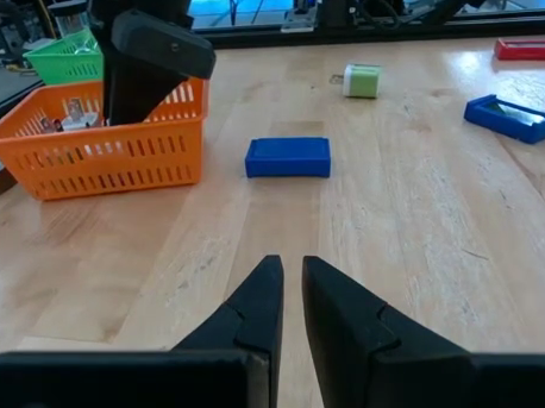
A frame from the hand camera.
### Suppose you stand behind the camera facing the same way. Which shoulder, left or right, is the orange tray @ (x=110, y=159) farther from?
right

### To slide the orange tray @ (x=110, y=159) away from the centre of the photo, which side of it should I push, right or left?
right

